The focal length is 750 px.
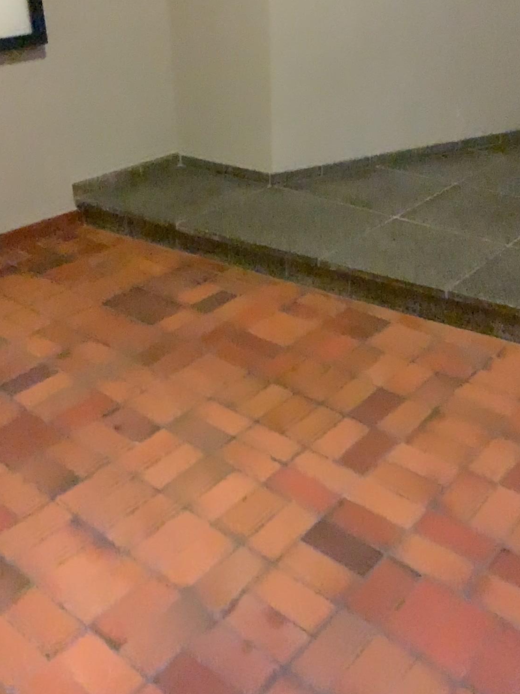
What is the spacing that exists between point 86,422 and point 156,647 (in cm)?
88

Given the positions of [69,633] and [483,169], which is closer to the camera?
[69,633]

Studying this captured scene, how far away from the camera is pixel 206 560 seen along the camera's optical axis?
1.87 metres

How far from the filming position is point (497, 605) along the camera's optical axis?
173 cm

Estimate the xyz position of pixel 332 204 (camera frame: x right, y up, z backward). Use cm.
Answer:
(35, 68, -354)

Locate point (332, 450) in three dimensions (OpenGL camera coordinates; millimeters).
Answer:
(216, -308, -2231)

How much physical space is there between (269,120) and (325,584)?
2.54 meters

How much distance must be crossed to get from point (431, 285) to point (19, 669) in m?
1.90

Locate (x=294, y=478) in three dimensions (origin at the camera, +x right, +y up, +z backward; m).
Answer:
(0.10, -0.37, -2.13)

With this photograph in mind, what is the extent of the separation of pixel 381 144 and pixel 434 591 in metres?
2.82

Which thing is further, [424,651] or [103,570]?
[103,570]

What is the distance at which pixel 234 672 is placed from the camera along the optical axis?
5.26 ft

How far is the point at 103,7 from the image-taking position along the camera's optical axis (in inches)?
136

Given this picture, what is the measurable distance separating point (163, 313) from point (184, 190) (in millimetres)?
1025

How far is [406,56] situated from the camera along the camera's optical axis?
3829 millimetres

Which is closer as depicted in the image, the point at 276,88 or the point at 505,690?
the point at 505,690

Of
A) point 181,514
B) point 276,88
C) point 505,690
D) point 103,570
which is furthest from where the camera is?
point 276,88

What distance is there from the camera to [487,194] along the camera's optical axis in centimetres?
360

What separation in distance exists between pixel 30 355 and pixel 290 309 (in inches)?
39.0

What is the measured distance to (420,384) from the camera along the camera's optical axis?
8.20ft

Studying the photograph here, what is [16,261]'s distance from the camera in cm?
337

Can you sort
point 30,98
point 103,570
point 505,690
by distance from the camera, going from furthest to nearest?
1. point 30,98
2. point 103,570
3. point 505,690

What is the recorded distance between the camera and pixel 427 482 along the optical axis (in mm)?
2089
